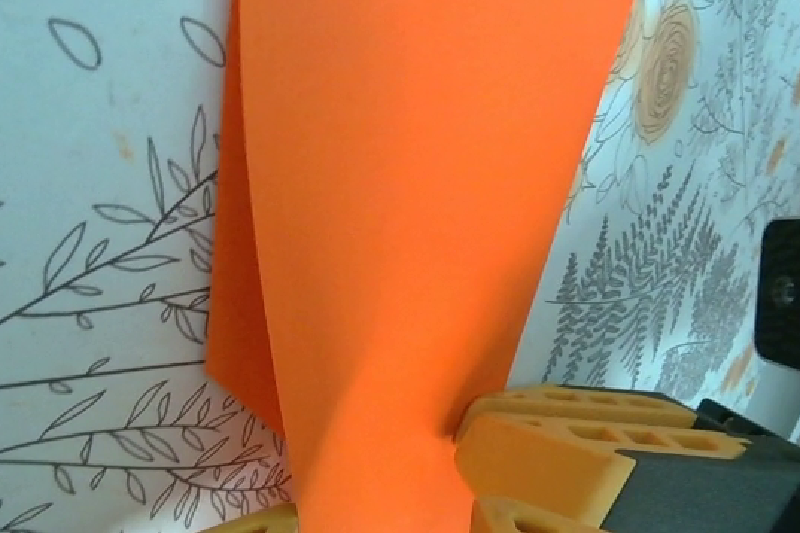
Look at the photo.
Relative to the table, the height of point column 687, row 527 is 0.058 meters.
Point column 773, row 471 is 0.067 meters above the table.
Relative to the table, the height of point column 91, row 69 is 0.000 meters.
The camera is 0.074 meters above the table.
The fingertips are 0.028 meters off the table.
